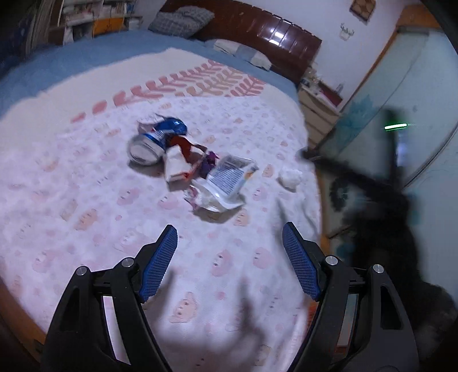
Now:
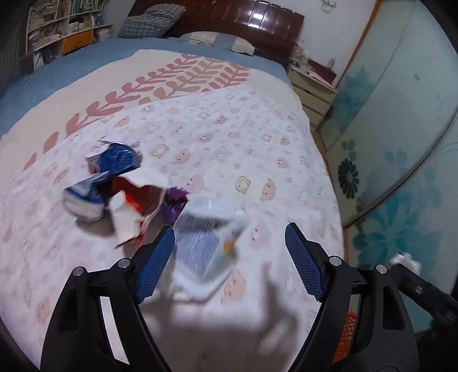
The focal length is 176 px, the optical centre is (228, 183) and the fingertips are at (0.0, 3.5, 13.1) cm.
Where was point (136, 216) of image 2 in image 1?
[185, 163]
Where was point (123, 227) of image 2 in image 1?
[175, 168]
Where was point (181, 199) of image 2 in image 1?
[213, 161]
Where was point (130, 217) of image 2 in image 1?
[181, 163]
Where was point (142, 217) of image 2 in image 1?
[190, 164]
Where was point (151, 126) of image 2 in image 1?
[187, 114]
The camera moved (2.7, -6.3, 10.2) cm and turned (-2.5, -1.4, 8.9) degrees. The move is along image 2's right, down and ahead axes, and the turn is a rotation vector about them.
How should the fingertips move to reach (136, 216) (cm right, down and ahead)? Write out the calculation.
In image 1: (185, 163)
Lens distortion: too large to triangulate
Depth by eye ≈ 14.9 cm
Right of the camera ≈ -8.7 cm
Down from the camera ≈ 3.1 cm
Offset = (right, down, depth) − fingertips = (-8.7, 3.1, 14.9) − (0.0, 3.5, 13.1) = (-8.7, -0.4, 1.8) cm
Between the fingers? no
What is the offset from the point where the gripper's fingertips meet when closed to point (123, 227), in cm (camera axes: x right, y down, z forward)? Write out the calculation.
In image 1: (175, 168)
Lens distortion: too large to triangulate
Depth by eye ≈ 14.3 cm
Right of the camera ≈ -10.0 cm
Down from the camera ≈ 4.2 cm
Offset = (right, down, depth) − fingertips = (-10.0, 4.2, 14.3) − (0.0, 3.5, 13.1) = (-10.0, 0.7, 1.2) cm
Between the fingers? no
